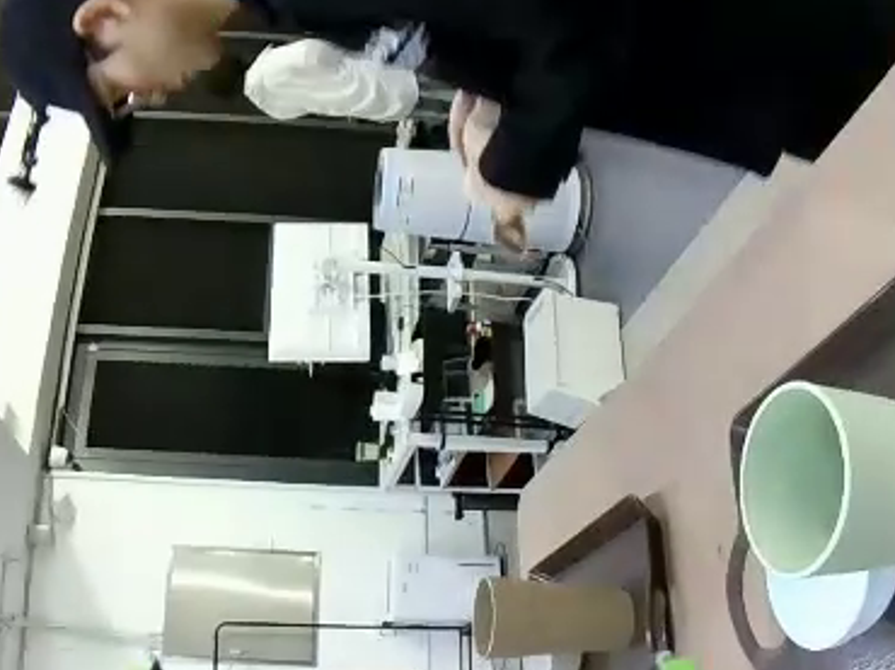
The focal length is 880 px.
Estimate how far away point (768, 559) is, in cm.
37.4
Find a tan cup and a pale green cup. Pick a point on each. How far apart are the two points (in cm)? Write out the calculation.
Tan cup: pixel (526, 617), depth ≈ 84.1 cm
Pale green cup: pixel (855, 480), depth ≈ 31.5 cm
Gap in the image plane ≈ 16.8 cm
Depth gap = 84.1 − 31.5 = 52.6 cm
Total distance = √(gap in the image plane² + depth gap²) = √(16.8² + 52.6²) = 55.2 cm
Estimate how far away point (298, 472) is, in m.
4.499
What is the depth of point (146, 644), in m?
4.056
